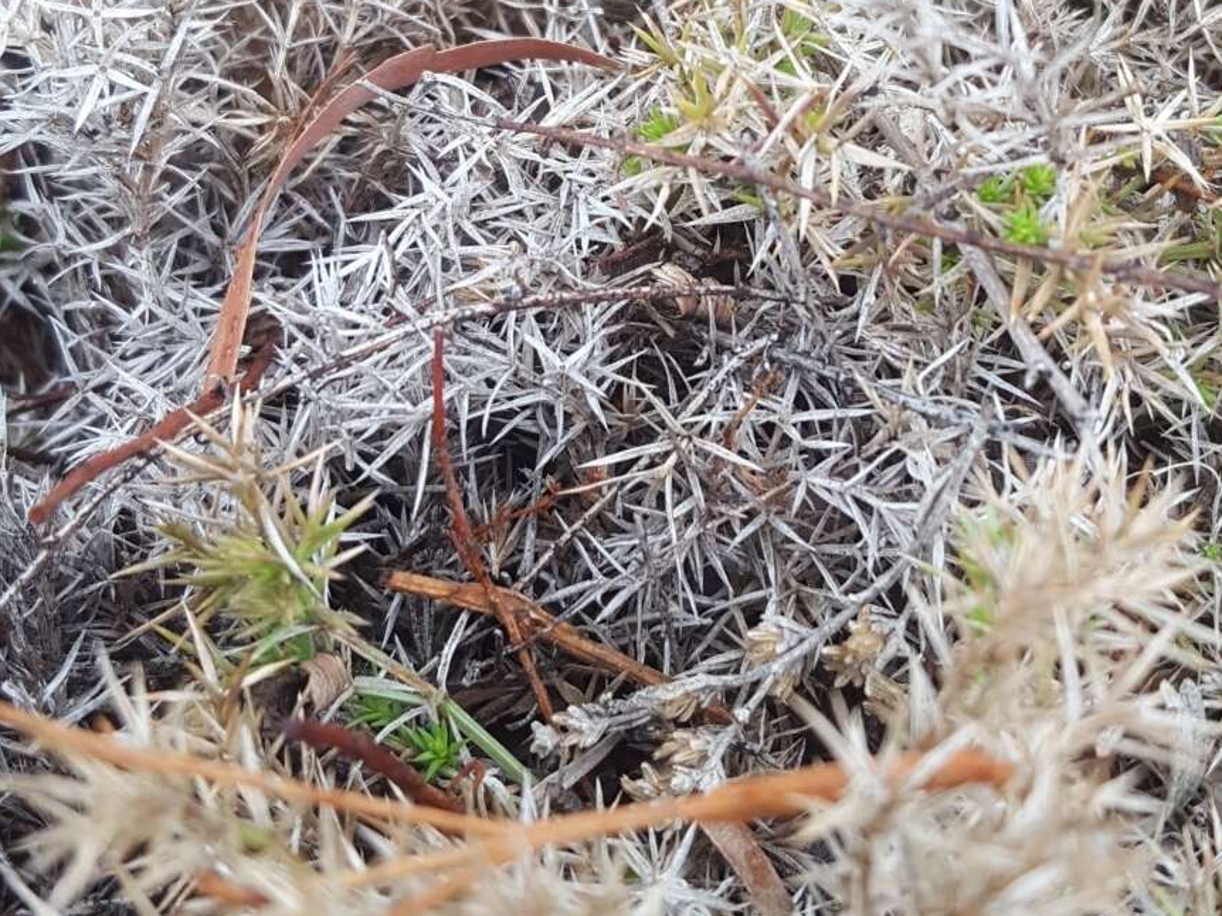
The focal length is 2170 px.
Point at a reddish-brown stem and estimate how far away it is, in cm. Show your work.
Location: (475, 552)
Endpoints: (434, 328), (547, 723)
Apparent size = √((547 - 434)² + (723 - 328)²) = 411 px
Physical size ≈ 4.9 cm
Distance from the camera = focal length × physical size / apparent size = 2170 × 4.9 / 411 = 25.9 cm
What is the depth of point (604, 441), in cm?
26.6
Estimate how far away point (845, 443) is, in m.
0.256
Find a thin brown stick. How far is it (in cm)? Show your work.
Location: (271, 194)
Endpoints: (38, 519), (509, 31)
Apparent size = √((509 - 38)² + (519 - 31)²) = 678 px
Physical size ≈ 8.5 cm
Distance from the camera = focal length × physical size / apparent size = 2170 × 8.5 / 678 = 27.2 cm
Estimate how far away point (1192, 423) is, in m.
0.258
